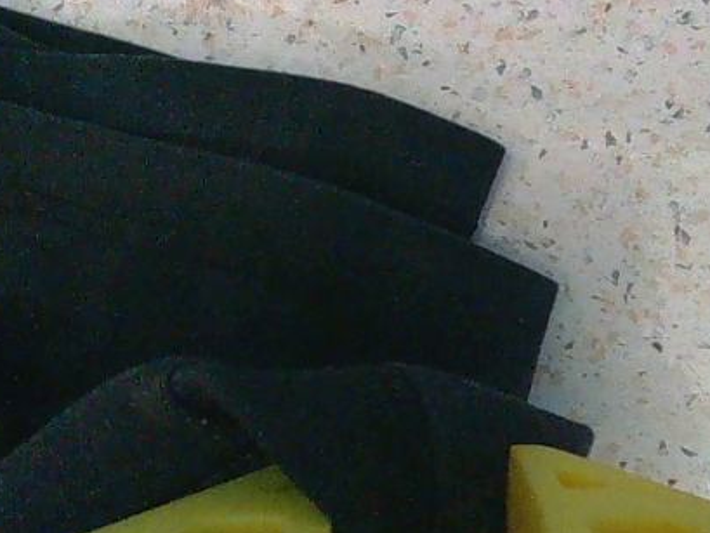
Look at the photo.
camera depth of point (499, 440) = 9.0 centimetres.
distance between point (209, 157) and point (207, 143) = 0.5 centimetres.
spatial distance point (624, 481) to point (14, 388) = 12.6 centimetres.
